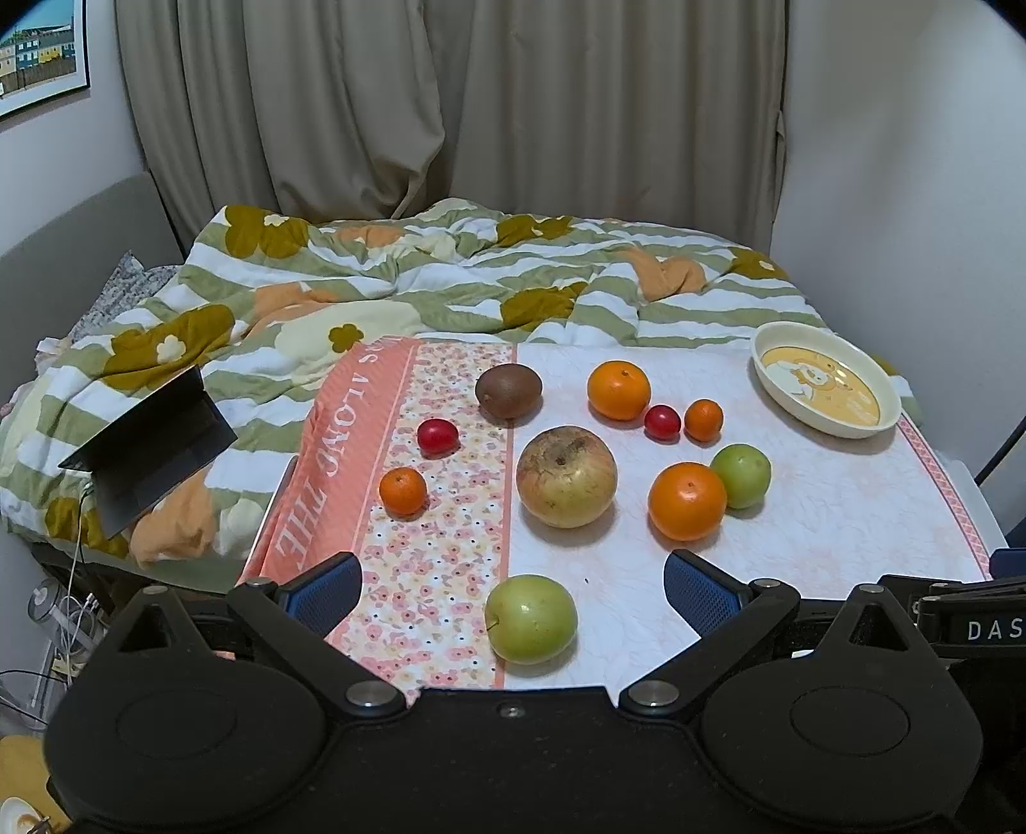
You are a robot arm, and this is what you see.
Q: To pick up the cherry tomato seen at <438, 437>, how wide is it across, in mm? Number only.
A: 36
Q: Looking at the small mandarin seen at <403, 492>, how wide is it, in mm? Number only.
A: 36
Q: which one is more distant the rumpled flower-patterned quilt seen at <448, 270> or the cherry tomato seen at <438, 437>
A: rumpled flower-patterned quilt
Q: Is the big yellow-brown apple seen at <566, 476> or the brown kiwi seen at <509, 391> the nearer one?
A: big yellow-brown apple
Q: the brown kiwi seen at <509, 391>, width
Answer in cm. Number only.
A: 5.9
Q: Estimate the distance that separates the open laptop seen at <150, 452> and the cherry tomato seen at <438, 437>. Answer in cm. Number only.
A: 63.9
